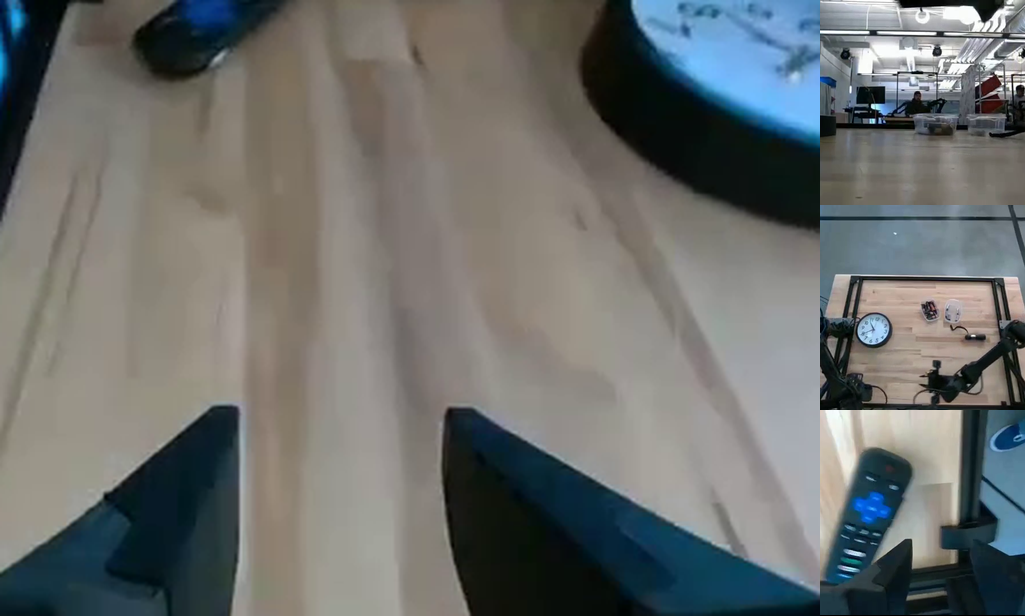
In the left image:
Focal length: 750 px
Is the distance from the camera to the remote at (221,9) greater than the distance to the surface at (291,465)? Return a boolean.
true
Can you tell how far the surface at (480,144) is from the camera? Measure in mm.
It's 369 millimeters away.
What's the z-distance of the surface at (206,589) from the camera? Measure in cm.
Its depth is about 7.6 centimeters.
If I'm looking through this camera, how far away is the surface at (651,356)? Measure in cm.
About 29.7 centimeters from the camera.
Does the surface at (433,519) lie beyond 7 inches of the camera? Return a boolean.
true
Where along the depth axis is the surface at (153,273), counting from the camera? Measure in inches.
I'd estimate 10.7 inches.
